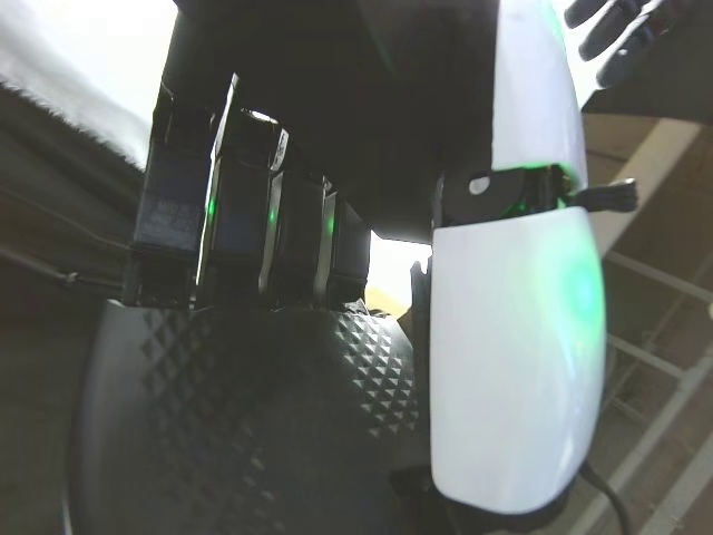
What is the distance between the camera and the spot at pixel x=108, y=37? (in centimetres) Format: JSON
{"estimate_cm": 31.9}

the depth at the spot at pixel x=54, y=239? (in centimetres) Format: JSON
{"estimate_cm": 55.0}

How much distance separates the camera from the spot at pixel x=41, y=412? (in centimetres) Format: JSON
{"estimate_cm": 45.8}

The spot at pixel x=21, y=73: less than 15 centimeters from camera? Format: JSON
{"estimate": false}

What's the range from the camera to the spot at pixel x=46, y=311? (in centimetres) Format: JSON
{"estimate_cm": 49.8}

